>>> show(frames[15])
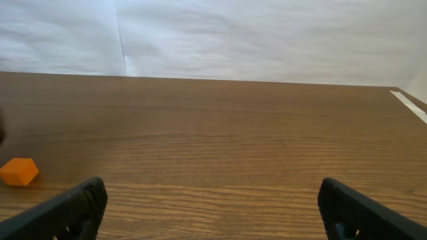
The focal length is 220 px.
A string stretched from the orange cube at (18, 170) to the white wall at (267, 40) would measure 55.3 centimeters.
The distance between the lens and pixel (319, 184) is 32.0 centimeters.
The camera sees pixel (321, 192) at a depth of 9.3 centimeters.
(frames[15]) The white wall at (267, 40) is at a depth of 55.8 centimeters.
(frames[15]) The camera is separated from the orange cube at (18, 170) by 28.3 centimeters.
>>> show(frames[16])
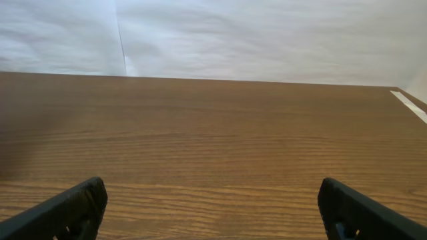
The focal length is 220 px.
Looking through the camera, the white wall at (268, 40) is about 55.8 centimeters away.
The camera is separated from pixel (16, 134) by 38.5 centimeters.
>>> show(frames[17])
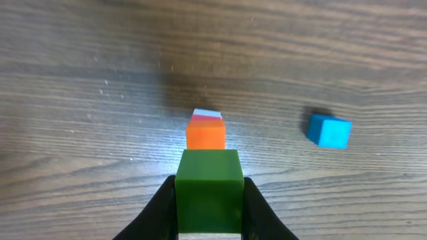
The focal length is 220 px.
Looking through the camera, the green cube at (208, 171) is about 8.5 centimeters away.
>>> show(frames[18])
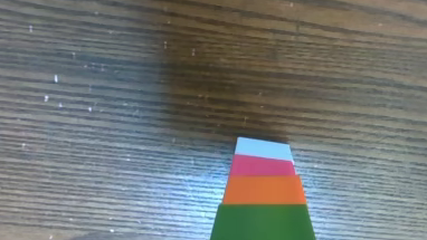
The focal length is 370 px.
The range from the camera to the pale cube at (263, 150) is 16.3 centimeters.
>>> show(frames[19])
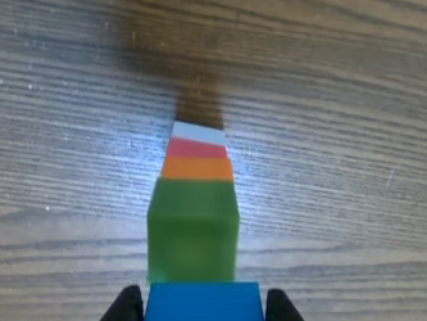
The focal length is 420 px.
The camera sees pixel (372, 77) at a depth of 20.7 centimeters.
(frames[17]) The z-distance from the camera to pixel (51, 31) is 19.9 centimeters.
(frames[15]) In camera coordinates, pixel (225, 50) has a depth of 57.5 centimeters.
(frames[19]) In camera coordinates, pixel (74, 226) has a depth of 22.9 centimeters.
